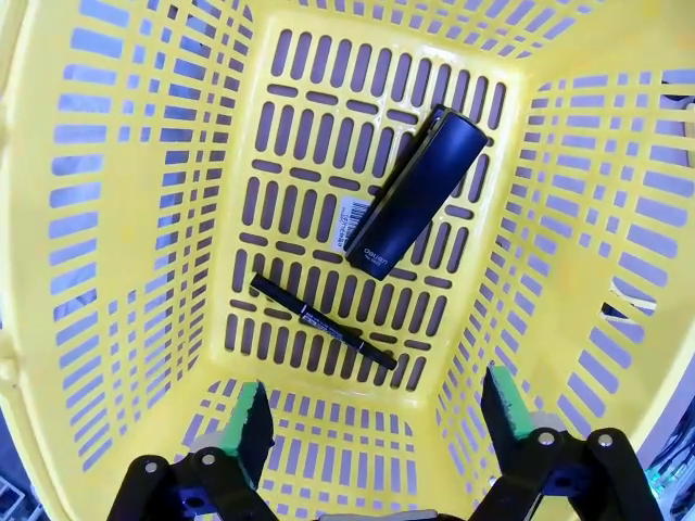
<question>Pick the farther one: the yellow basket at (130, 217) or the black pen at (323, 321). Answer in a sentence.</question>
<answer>Of the yellow basket at (130, 217) and the black pen at (323, 321), the one with the larger depth is the black pen.</answer>
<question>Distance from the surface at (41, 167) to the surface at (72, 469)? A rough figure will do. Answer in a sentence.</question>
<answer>The estimated distance from the surface at (41, 167) to the surface at (72, 469) is 148 millimeters.</answer>
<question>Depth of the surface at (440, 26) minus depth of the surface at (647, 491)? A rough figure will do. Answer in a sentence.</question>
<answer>Compared with the surface at (647, 491), the surface at (440, 26) is farther from the lens by 139 millimeters.</answer>
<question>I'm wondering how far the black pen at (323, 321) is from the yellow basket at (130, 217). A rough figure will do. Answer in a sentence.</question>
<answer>Measured point to point, the yellow basket at (130, 217) and the black pen at (323, 321) are 158 millimeters apart.</answer>
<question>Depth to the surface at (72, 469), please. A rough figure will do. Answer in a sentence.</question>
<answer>Relative to the camera, the surface at (72, 469) sits at a depth of 145 millimeters.</answer>
